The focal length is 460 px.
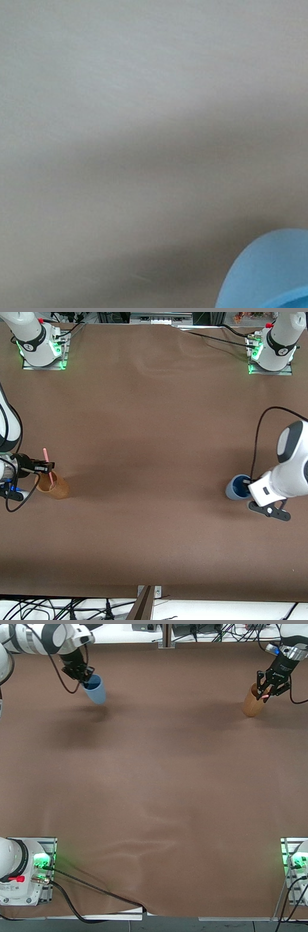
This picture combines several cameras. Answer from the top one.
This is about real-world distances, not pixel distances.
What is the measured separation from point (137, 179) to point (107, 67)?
68 millimetres

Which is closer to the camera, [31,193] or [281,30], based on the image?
[281,30]

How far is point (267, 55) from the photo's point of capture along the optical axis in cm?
27.2

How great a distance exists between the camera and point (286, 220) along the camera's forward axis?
285mm

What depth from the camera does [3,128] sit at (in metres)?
0.287

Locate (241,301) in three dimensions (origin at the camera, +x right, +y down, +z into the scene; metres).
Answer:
(0.028, 0.048, 0.144)

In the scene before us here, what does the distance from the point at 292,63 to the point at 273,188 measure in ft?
0.254

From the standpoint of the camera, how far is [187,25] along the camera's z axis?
273mm

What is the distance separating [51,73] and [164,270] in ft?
0.449

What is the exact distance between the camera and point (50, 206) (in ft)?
0.958

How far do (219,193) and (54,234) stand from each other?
105mm

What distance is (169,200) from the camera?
0.287 m

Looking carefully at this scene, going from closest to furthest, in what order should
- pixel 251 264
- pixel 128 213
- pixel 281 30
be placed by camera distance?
1. pixel 251 264
2. pixel 281 30
3. pixel 128 213

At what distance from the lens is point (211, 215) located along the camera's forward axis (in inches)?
11.31

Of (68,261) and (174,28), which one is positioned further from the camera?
(68,261)

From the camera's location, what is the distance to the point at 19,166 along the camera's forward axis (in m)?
0.290

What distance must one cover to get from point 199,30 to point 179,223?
0.117 metres

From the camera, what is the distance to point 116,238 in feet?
0.960

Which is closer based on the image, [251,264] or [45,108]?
[251,264]

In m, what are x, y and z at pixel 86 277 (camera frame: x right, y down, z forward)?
(-0.042, 0.078, 0.297)

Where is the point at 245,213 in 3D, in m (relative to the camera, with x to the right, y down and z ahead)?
(0.058, 0.038, 0.286)

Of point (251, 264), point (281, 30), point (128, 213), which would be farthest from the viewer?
point (128, 213)

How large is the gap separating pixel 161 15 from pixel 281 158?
0.111 metres
